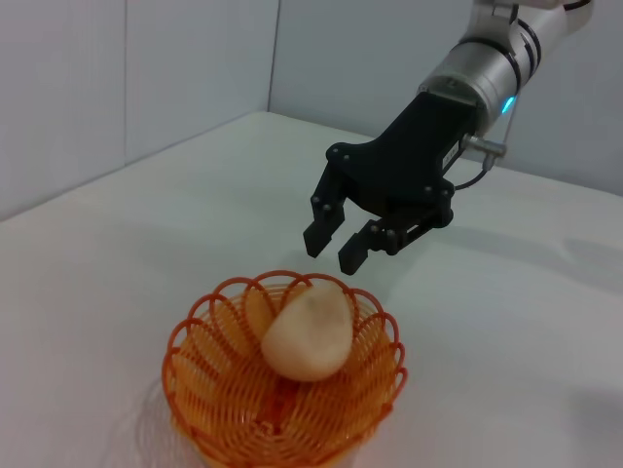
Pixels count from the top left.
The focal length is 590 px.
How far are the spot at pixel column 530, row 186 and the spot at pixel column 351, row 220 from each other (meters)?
Around 0.350m.
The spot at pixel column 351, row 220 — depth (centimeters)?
65.7cm from the camera.
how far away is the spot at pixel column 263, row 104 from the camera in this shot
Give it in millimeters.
Its depth is about 988mm.
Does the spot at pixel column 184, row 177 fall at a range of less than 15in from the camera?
no
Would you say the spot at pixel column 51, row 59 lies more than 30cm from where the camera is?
yes
